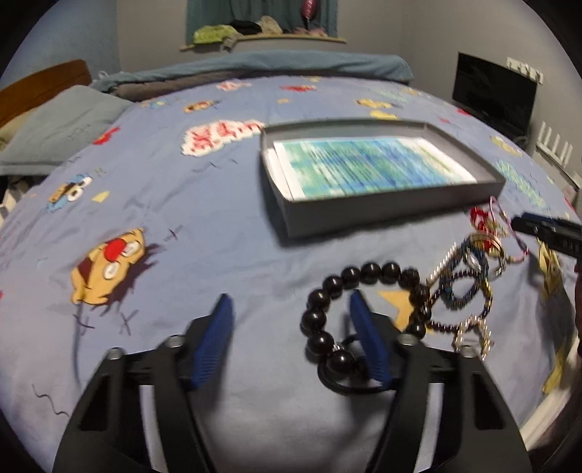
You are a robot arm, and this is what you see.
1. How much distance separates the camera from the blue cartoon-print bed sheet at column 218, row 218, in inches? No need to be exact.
~8 inches
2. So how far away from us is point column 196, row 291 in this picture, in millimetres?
~141 millimetres
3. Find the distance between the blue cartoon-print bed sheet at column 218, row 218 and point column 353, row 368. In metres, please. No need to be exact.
~0.17 metres
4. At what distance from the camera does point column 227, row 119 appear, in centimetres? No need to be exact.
~41 centimetres
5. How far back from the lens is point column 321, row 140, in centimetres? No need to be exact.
~31 centimetres
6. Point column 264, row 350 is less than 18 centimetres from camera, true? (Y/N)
Y
